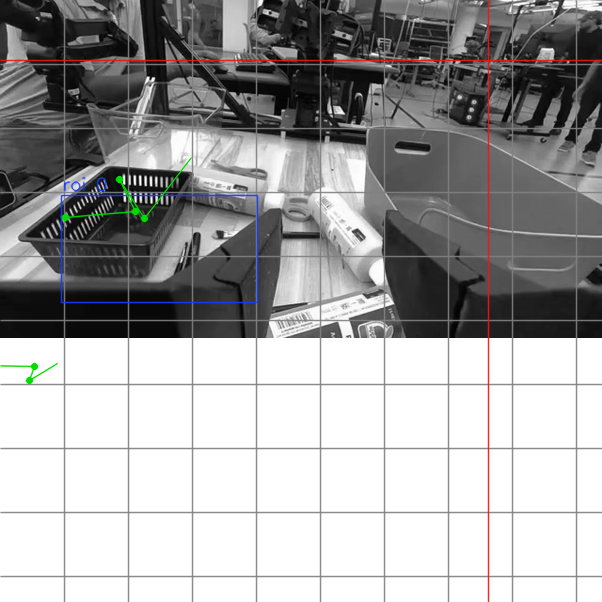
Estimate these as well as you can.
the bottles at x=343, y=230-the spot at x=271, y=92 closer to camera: bottles at x=343, y=230
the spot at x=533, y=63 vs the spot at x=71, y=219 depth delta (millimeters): 3386
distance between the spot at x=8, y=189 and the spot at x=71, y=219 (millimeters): 117
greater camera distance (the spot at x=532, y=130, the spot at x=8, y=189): spot at x=532, y=130
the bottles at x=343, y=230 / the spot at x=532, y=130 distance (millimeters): 4868
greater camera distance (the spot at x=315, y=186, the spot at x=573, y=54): spot at x=573, y=54
